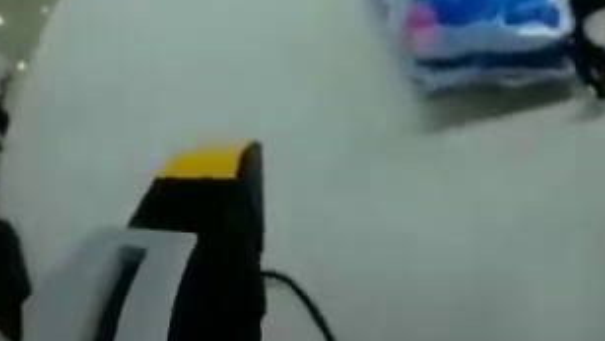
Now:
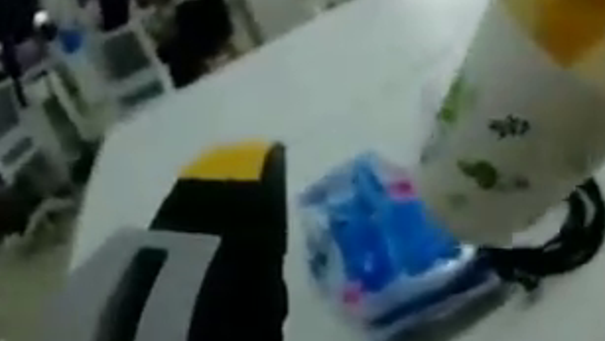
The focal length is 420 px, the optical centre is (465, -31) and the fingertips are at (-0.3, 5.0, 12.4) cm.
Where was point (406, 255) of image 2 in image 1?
out of view
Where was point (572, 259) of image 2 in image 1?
out of view
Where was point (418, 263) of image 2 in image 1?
[512, 14]
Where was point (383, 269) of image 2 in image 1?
[471, 3]
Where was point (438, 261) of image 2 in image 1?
[533, 21]
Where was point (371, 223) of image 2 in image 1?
out of view
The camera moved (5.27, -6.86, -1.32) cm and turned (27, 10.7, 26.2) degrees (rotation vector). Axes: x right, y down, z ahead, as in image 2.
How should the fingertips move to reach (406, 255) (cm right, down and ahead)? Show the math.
Match in image 1: out of view, so can't triangulate
Depth by eye ≈ 23.8 cm
Right of the camera ≈ -4.1 cm
Down from the camera ≈ 19.7 cm
Offset = (right, down, depth) − fingertips = (-4.1, 19.7, 23.8) − (-0.3, 5.0, 12.4) = (-3.8, 14.7, 11.4) cm
Would closing now pinch that exact spot? no
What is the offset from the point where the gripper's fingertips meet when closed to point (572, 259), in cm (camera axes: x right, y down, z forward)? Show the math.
Match in image 1: out of view, so can't triangulate
Depth by eye ≈ 23.5 cm
Right of the camera ≈ 7.5 cm
Down from the camera ≈ 20.3 cm
Offset = (right, down, depth) − fingertips = (7.5, 20.3, 23.5) − (-0.3, 5.0, 12.4) = (7.8, 15.3, 11.1) cm
Would closing now pinch that exact spot? no
